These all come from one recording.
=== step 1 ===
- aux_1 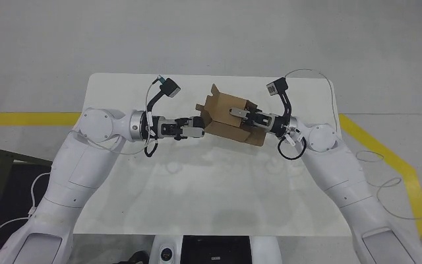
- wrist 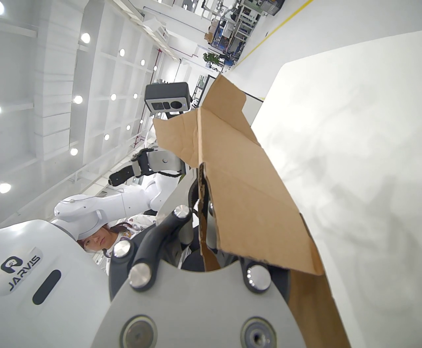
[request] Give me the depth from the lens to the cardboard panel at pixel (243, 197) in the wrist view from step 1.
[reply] 7.9 cm.
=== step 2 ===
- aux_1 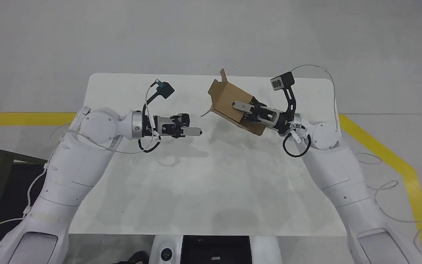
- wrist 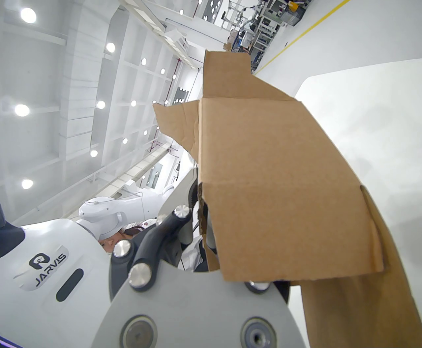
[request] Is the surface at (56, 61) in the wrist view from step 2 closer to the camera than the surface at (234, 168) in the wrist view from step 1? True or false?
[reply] False.
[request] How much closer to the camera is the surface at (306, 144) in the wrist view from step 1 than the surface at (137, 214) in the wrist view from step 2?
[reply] 23.8 cm.
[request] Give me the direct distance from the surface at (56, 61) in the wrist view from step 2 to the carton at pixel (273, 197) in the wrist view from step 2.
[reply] 491.2 cm.
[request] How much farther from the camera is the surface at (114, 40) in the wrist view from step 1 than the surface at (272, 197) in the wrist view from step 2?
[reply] 397.2 cm.
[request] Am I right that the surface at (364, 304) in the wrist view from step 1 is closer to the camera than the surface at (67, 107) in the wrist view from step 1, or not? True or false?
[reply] True.
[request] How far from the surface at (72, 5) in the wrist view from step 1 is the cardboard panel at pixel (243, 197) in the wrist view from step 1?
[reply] 497.7 cm.
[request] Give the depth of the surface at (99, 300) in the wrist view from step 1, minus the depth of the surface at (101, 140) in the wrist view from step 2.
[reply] -435.2 cm.
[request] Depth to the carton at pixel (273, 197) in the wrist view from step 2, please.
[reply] 6.8 cm.
